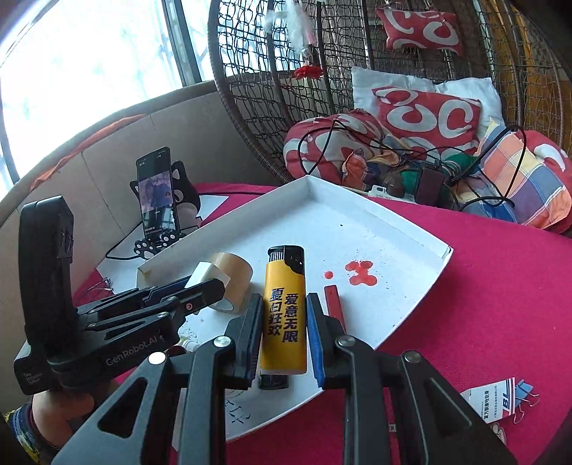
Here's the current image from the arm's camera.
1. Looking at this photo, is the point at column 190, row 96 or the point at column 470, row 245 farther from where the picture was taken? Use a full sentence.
When the point at column 190, row 96 and the point at column 470, row 245 are compared by camera distance, the farther is the point at column 190, row 96.
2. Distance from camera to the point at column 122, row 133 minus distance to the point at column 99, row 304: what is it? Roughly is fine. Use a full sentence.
The camera's distance to the point at column 122, row 133 is greater than its distance to the point at column 99, row 304 by 23 cm.
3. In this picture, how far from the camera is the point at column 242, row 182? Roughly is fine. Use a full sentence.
Along the camera's viewing axis, the point at column 242, row 182 is 72 cm out.
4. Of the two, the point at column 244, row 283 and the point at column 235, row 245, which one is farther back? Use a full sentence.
Measured from the camera, the farther of the point at column 244, row 283 and the point at column 235, row 245 is the point at column 235, row 245.
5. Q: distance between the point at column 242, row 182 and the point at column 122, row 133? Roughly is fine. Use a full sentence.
From the point at column 242, row 182 to the point at column 122, row 133 it is 43 cm.
